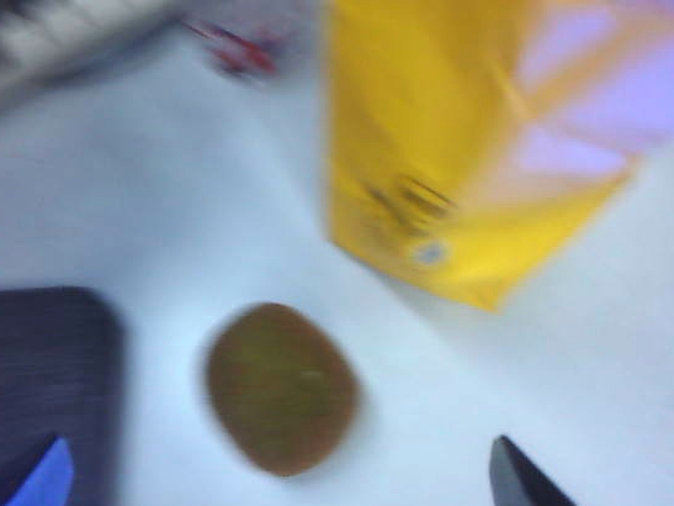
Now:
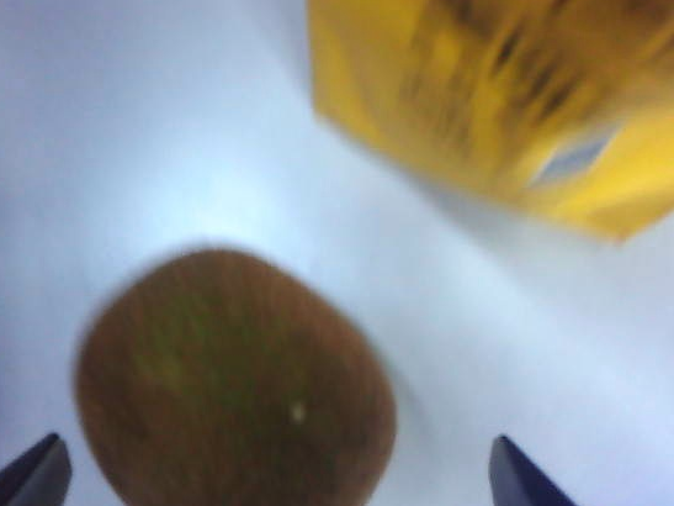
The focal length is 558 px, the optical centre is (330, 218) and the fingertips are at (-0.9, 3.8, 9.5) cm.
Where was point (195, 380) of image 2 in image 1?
[263, 358]
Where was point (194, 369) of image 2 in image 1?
[263, 353]
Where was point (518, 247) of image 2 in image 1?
[439, 316]
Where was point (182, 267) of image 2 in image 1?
[258, 310]
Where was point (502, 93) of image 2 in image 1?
[392, 223]
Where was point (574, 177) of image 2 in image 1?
[438, 263]
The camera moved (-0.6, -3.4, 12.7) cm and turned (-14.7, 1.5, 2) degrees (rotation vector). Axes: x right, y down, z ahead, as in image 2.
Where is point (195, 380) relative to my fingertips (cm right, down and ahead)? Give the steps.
Same point in image 1: (263, 358)
Lens distortion: small
Corrected for the turn = (263, 358) rotated by (14.7, -1.5, -2) degrees = (253, 215)
Shift in y = 215 - 380 = -165 px
Pixels from centre = 215 - 218 = -3 px
Depth = (focal length * move down - pixels from centre * move ahead) / shift = (558 * (-3.4) - (-3) * 12.7) / (-165) = (-1897.2 - (-38.1)) / (-165) = -1859.1 / (-165) = 11.3 cm
Right of the camera = (x - centre x) * depth / focal length = (195 - 330) * 11.3 / 558 = -2.7 cm
Down from the camera = (y - centre y) * depth / focal length = (380 - 218) * 11.3 / 558 = 3.3 cm
Offset = (right, down, depth) - fingertips = (-2.7, 3.3, 11.3) - (-0.9, 3.8, 9.5) = (-1.8, -0.5, 1.8) cm
Is that point where the fingertips would close? no
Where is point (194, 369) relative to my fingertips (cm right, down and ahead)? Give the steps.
Same point in image 1: (263, 353)
Lens distortion: small
Corrected for the turn = (263, 353) rotated by (14.7, -1.5, -2) degrees = (252, 210)
Shift in y = 210 - 369 = -159 px
Pixels from centre = 210 - 218 = -8 px
Depth = (focal length * move down - pixels from centre * move ahead) / shift = (558 * (-3.4) - (-8) * 12.7) / (-159) = (-1897.2 - (-101.6)) / (-159) = -1795.6 / (-159) = 11.3 cm
Right of the camera = (x - centre x) * depth / focal length = (194 - 330) * 11.3 / 558 = -2.8 cm
Down from the camera = (y - centre y) * depth / focal length = (369 - 218) * 11.3 / 558 = 3.1 cm
Offset = (right, down, depth) - fingertips = (-2.8, 3.1, 11.3) - (-0.9, 3.8, 9.5) = (-1.9, -0.7, 1.8) cm
Is that point where the fingertips would close? no
